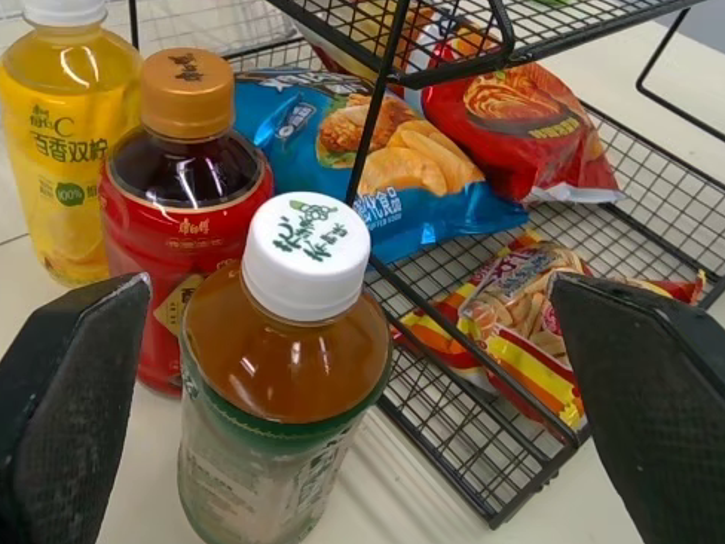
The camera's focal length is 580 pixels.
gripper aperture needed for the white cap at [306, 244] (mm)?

The white cap at [306, 244]: about 29 millimeters.

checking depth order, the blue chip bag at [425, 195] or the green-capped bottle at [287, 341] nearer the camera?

That's the green-capped bottle.

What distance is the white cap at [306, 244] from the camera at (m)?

Its depth is about 0.140 meters.

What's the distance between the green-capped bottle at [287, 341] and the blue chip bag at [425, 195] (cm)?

The distance is about 15.5 centimeters.

